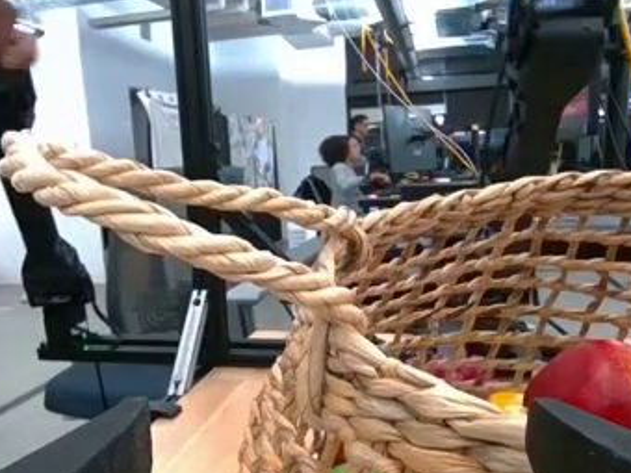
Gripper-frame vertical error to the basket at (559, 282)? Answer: down: 6.2 centimeters
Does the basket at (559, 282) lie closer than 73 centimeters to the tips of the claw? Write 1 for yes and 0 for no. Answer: 1
